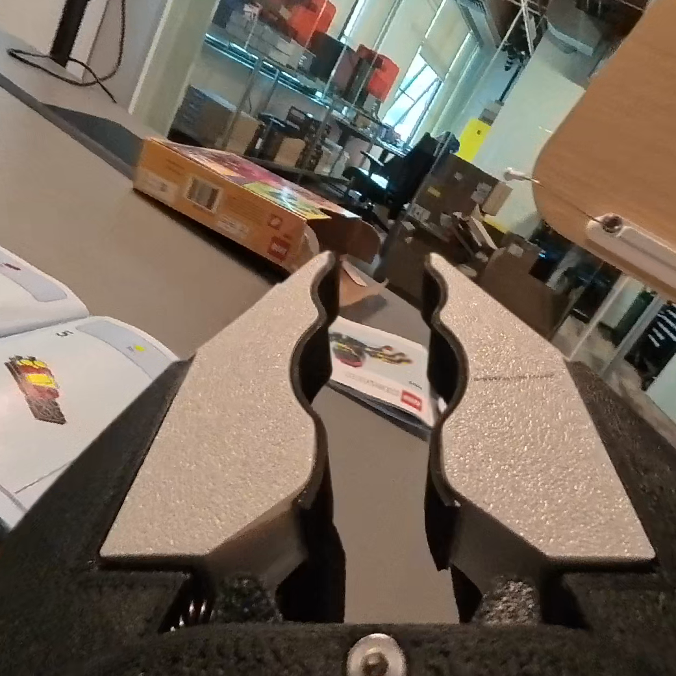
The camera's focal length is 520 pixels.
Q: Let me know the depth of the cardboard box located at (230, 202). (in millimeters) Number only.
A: 424
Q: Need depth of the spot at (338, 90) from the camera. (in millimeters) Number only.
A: 4661
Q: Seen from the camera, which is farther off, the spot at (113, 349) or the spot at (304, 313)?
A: spot at (113, 349)
